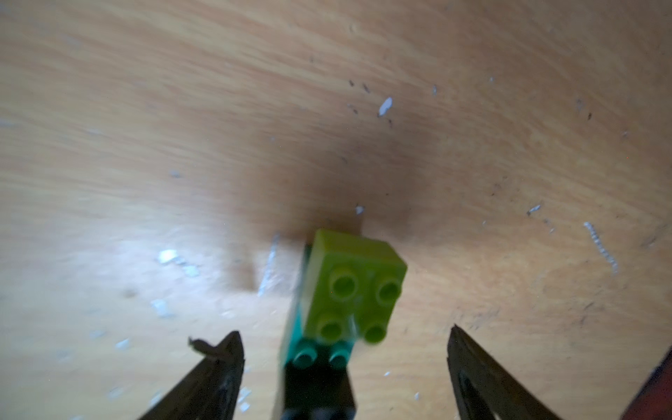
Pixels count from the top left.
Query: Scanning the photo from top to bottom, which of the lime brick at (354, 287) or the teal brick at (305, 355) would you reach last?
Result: the teal brick
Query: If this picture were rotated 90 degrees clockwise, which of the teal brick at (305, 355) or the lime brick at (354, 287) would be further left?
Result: the teal brick
